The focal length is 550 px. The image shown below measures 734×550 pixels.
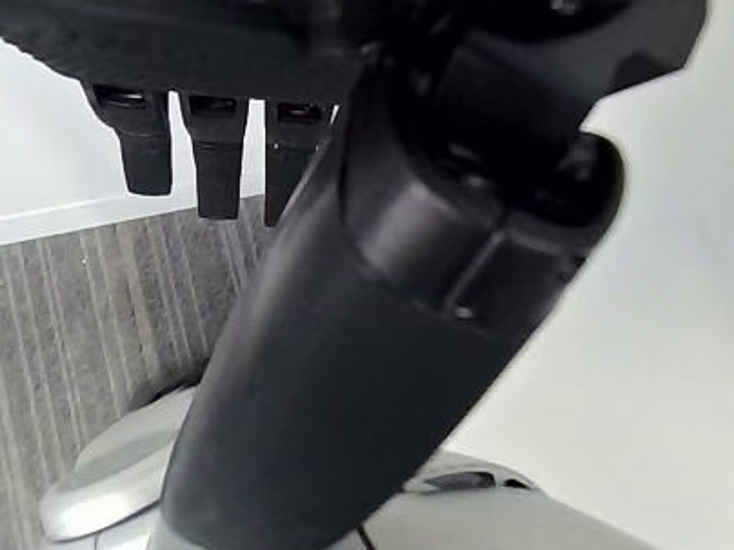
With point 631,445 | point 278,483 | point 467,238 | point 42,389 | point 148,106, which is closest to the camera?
point 467,238

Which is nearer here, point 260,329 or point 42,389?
point 260,329

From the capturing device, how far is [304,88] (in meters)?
0.07

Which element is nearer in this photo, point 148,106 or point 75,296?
point 148,106

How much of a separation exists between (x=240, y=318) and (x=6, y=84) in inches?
13.59

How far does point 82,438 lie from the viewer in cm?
56.7

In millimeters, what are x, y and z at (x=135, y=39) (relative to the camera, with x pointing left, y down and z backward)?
(25, -26, -56)

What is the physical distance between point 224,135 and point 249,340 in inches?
3.47

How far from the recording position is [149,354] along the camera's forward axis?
0.59m

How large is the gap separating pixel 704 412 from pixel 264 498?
0.27m

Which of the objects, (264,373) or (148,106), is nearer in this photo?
(264,373)

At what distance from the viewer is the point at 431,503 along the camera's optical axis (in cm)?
9.4

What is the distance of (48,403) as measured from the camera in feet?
1.84

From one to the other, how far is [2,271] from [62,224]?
81mm

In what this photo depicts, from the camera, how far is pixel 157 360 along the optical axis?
59.6 centimetres

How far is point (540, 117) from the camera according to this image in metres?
0.05

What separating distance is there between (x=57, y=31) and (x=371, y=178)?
39 millimetres

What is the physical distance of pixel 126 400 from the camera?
58.3cm

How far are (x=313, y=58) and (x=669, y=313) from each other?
0.27m

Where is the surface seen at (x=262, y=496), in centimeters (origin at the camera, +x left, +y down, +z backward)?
(1.4, 2.9, -7.3)

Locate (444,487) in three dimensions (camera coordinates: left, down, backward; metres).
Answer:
(-0.013, 0.036, -0.098)

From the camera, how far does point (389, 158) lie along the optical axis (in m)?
0.05

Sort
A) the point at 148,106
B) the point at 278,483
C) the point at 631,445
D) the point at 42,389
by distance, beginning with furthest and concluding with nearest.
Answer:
1. the point at 42,389
2. the point at 631,445
3. the point at 148,106
4. the point at 278,483
